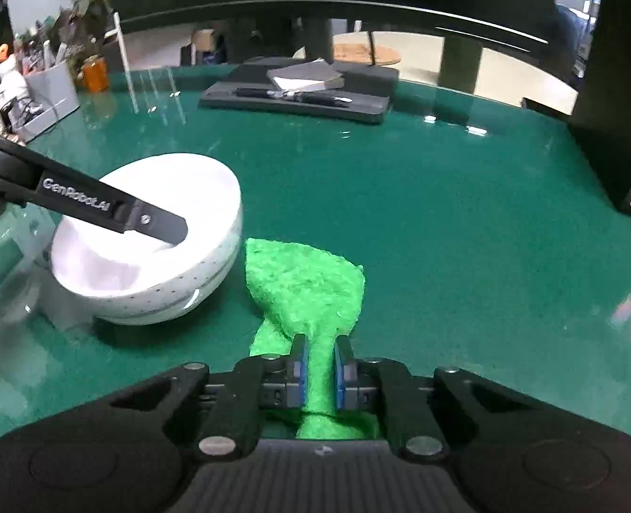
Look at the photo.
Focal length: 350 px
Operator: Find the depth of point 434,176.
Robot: ~10.9 inches
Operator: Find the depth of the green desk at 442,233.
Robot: ~9.1 inches
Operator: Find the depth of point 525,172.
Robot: ~11.4 inches
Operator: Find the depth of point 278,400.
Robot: ~3.8 inches
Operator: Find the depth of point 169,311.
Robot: ~5.8 inches
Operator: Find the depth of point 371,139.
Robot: ~12.5 inches
